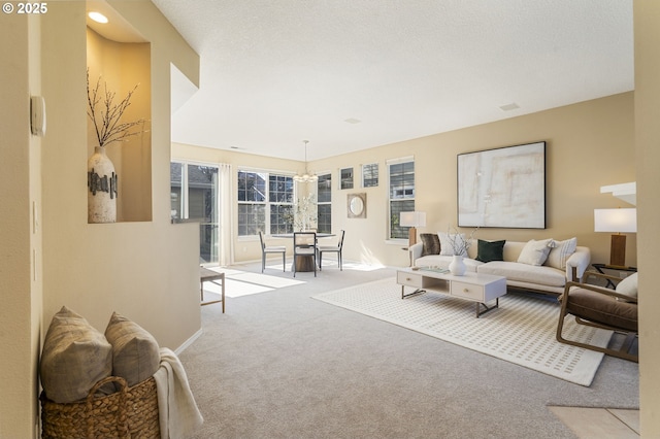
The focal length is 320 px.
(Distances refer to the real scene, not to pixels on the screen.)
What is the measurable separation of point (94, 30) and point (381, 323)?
3.65 meters

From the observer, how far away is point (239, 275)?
6.42 m

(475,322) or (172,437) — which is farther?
(475,322)

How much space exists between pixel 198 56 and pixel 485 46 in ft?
9.53

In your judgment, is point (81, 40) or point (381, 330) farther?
point (381, 330)

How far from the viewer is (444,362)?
8.49 ft

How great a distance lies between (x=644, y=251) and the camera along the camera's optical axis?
1042 mm

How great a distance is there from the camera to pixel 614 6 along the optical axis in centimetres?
254

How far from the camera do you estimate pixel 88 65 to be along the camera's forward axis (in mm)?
2340

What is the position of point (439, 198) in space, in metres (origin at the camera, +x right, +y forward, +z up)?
(2.23, 6.41, 0.43)

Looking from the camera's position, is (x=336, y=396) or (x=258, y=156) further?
(x=258, y=156)

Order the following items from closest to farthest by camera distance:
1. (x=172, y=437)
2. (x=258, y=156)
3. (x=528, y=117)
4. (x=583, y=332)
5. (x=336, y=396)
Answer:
(x=172, y=437)
(x=336, y=396)
(x=583, y=332)
(x=528, y=117)
(x=258, y=156)

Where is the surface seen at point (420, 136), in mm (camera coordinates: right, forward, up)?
(1907, 6684, 1754)

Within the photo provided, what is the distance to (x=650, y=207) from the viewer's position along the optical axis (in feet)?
3.36

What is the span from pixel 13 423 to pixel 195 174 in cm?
693

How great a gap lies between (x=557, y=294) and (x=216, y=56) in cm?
510

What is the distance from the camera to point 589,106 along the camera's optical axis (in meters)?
4.63

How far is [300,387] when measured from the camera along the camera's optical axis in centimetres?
220

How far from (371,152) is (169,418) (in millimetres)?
7029

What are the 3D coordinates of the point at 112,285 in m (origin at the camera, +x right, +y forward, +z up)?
(-1.40, 2.04, -0.43)

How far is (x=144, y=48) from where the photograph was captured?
2.52 m

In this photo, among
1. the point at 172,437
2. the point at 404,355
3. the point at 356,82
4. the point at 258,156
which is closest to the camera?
the point at 172,437

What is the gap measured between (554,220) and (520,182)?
767 millimetres
